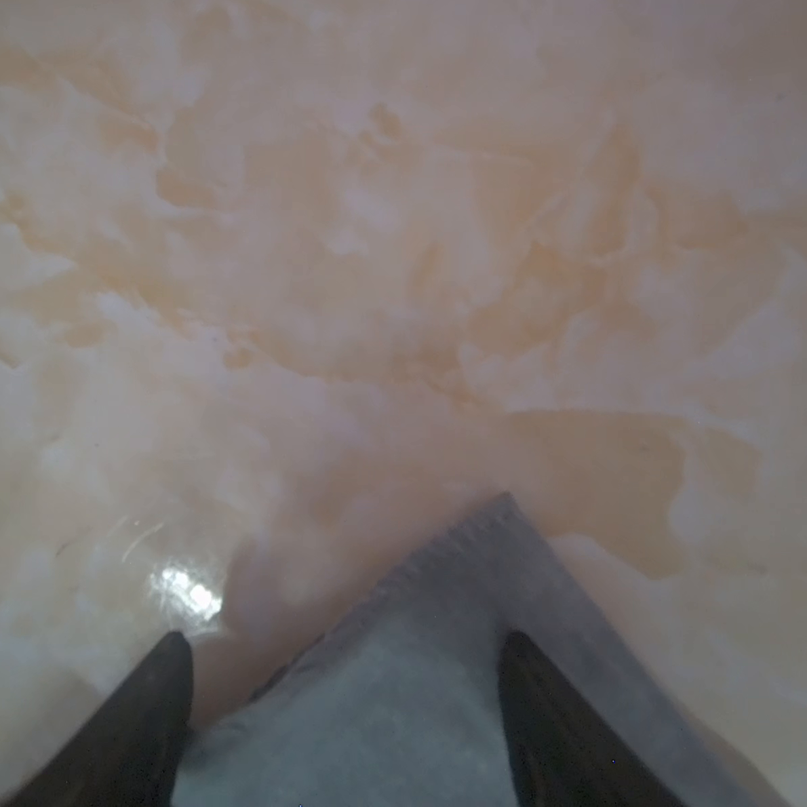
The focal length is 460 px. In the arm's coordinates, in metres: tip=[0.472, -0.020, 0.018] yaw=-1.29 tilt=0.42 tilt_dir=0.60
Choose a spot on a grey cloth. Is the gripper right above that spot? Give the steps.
Grey cloth: at (378, 723)
Where the gripper would land: (340, 646)
Gap right in the image: about 0.008 m
Gap up in the image: about -0.015 m
Image right, in the arm's axes = (cos(yaw), sin(yaw)) = (cos(-1.29), sin(-1.29)) = (0.277, -0.961)
Image up, in the arm's axes = (-sin(yaw), cos(yaw)) = (0.961, 0.277)
Move = gap right * image right + gap up * image up = 0.008 * (0.277, -0.961) + (-0.015) * (0.961, 0.277) = (-0.012, -0.012) m
Goal = tip + move = (0.472, -0.020) + (-0.012, -0.012) = (0.460, -0.032) m
Distance to move = sqrt((-0.012)^2 + (-0.012)^2) = 0.017 m
Lined up (within 0.02 m)? 0.017 < 0.02, so yes
